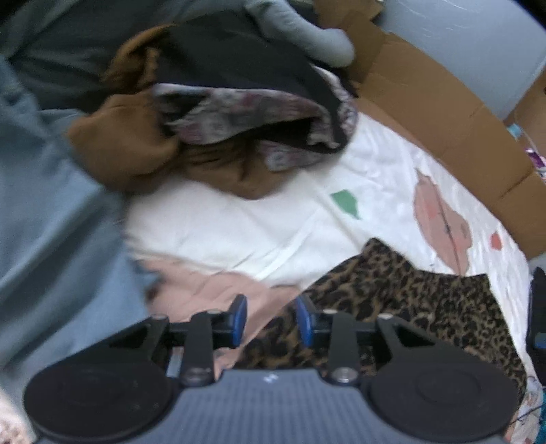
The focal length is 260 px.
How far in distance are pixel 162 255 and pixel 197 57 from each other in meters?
0.217

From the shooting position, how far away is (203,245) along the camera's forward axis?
0.870 ft

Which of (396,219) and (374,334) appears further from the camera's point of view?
(396,219)

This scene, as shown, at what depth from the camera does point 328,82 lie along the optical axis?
1.320ft

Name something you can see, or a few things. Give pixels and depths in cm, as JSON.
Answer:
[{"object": "white printed bed sheet", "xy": [273, 219], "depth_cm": 30.1}, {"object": "leopard-print garment", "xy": [420, 301], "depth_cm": 27.4}]

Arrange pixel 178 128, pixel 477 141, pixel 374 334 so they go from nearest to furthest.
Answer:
pixel 374 334, pixel 178 128, pixel 477 141

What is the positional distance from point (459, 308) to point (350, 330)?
32.9cm

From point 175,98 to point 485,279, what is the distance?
538mm

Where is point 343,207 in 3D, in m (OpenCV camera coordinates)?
(0.099, -0.050, 0.342)

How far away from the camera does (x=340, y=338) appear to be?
80mm

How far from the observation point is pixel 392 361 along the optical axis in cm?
6.2

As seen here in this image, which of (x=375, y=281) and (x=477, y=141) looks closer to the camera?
(x=375, y=281)

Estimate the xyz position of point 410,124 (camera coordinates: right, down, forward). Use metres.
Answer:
(0.355, -0.308, 0.534)

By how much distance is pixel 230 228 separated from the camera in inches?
11.08

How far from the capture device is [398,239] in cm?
34.4

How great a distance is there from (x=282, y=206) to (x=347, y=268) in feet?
0.356

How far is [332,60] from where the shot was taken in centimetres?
41.2

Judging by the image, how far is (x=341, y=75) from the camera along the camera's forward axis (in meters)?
0.466
